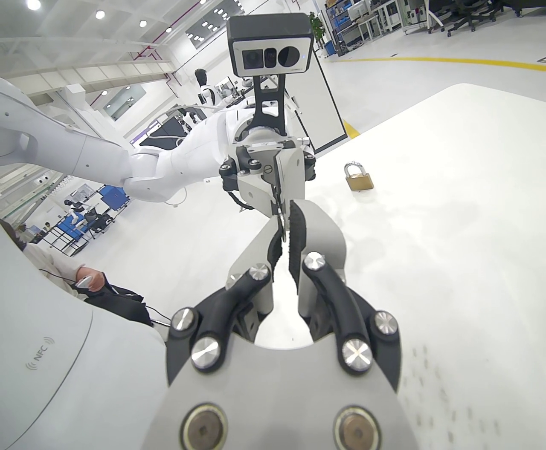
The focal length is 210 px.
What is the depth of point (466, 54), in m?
2.100
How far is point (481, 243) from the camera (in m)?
0.222
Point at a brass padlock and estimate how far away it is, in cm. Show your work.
Location: (359, 182)
Opposite edges: (346, 181), (366, 173)
Apparent size = sqrt((366 - 346)^2 + (181 - 173)^2) = 22 px
Actual size ≈ 3.9 cm
Depth = focal length * actual size / apparent size = 210 * 3.9 / 22 = 37.2 cm
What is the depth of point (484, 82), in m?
1.571
